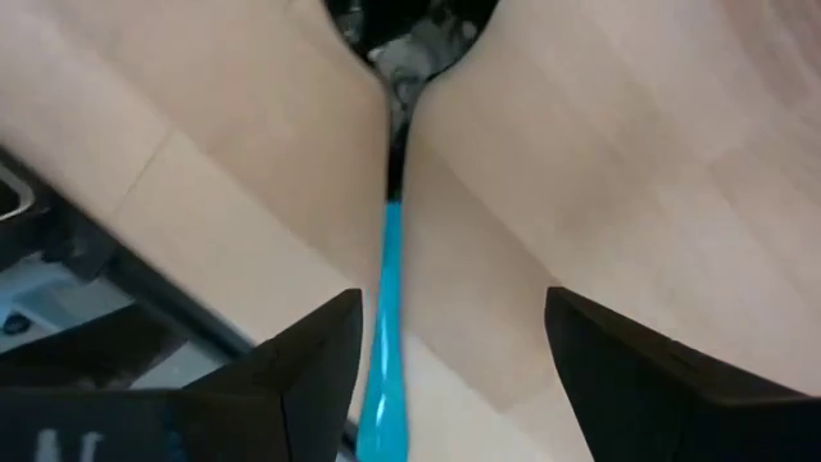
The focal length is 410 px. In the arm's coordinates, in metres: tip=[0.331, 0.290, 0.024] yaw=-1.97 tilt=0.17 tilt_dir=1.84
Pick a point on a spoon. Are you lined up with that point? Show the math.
Spoon: at (389, 244)
Spot straight below the gripper: (453, 281)
Offset right in the image ≈ -0.018 m
Offset up in the image ≈ 0.012 m
Image right, in the arm's axes = (cos(yaw), sin(yaw)) = (cos(-1.97), sin(-1.97)) = (-0.389, -0.921)
Image up, in the arm's axes = (-sin(yaw), cos(yaw)) = (0.921, -0.389)
Move = offset right * image right + offset up * image up = -0.018 * (-0.389, -0.921) + 0.012 * (0.921, -0.389) = (0.018, 0.012) m
Goal = tip + move = (0.331, 0.290) + (0.018, 0.012) = (0.349, 0.302) m
Distance to move = sqrt(0.018^2 + 0.012^2) = 0.022 m
Lined up (within 0.02 m)? 0.022 >= 0.02, so no
